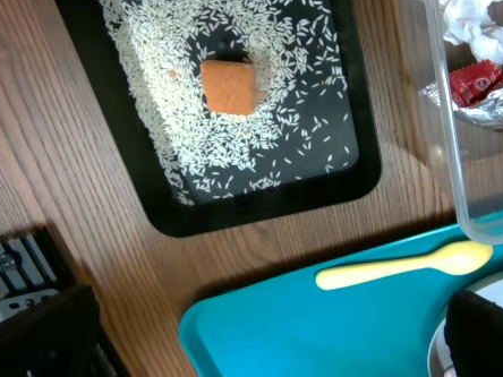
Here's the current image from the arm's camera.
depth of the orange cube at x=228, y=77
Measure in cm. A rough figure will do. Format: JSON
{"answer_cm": 26}
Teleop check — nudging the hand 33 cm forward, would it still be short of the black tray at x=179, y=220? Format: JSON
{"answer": false}
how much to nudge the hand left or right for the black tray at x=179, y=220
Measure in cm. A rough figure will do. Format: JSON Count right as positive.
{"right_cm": -8}
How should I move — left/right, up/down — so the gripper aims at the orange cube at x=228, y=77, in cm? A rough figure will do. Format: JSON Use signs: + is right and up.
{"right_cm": -3, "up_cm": 2}
